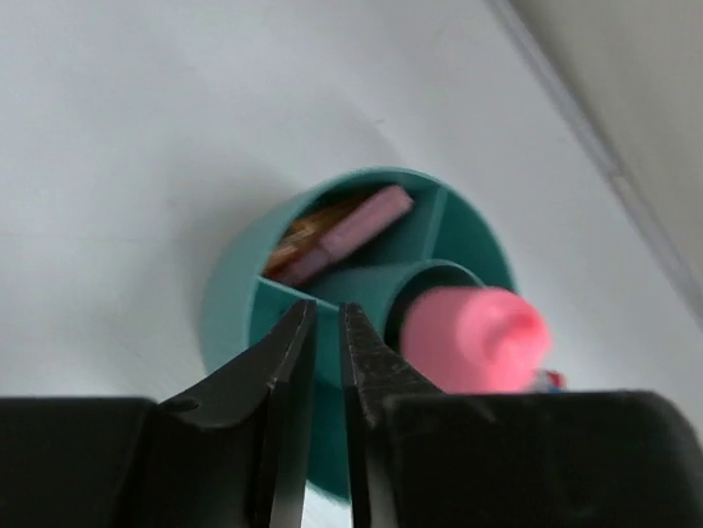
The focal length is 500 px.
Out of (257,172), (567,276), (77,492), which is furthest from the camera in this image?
(567,276)

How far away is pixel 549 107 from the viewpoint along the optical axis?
0.430 m

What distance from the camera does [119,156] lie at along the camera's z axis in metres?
0.252

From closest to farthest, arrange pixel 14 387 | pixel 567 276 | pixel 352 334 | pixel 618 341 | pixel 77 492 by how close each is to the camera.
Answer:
pixel 77 492
pixel 352 334
pixel 14 387
pixel 567 276
pixel 618 341

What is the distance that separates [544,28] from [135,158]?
0.386 meters

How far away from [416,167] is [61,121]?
0.217 metres

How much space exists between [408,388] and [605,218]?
1.457ft

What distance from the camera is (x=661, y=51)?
397 millimetres

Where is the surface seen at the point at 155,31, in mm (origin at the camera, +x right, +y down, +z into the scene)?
(-106, -126, 265)

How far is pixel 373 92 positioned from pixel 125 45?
155 millimetres

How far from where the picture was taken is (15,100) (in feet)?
0.755

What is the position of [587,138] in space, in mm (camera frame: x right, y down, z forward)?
(219, -117, 462)

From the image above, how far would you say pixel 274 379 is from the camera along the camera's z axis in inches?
3.44

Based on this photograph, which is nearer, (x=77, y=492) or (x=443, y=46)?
(x=77, y=492)

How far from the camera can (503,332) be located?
169 mm

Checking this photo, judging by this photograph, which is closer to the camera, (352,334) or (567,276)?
(352,334)

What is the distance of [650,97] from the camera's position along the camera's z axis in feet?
1.414

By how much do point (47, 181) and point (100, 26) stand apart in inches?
3.39

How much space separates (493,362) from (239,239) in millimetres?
157

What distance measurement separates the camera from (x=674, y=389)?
498mm

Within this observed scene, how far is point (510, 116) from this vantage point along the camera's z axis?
40.4 centimetres

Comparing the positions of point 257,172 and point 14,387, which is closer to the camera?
point 14,387

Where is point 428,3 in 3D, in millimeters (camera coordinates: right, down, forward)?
(57, -194, 367)
